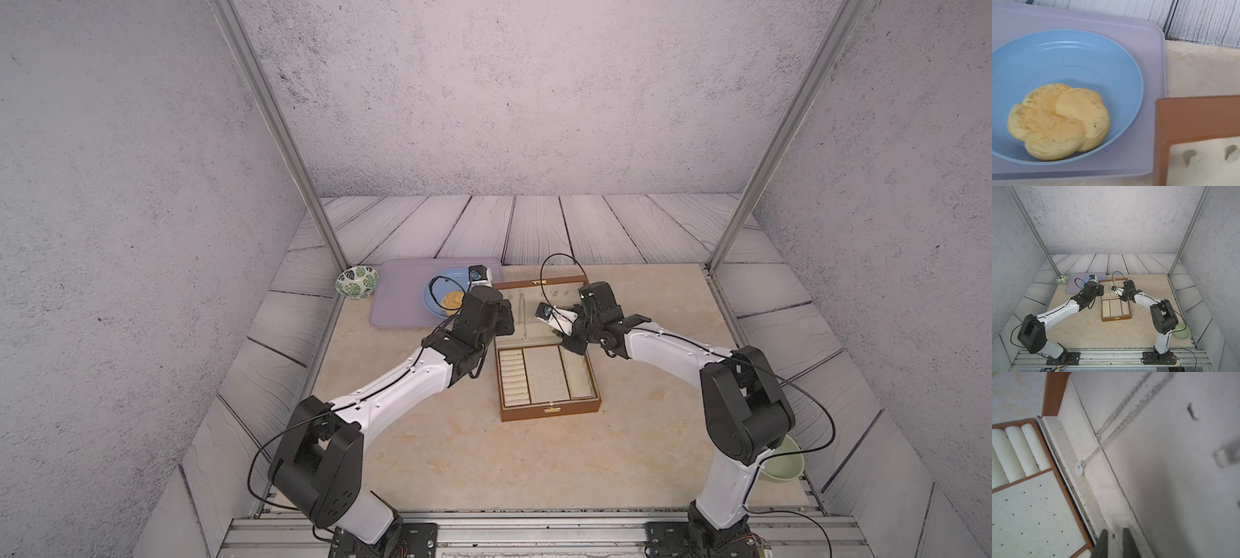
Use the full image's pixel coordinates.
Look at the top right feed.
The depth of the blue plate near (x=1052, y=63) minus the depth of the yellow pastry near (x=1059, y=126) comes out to 8.5 centimeters.
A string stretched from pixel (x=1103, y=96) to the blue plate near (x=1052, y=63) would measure 8.3 centimeters.
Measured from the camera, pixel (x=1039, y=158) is 30.8 centimeters away.
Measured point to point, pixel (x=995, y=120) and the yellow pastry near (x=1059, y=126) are 8.3 centimeters apart.
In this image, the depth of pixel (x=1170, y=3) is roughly 41.3 centimeters.
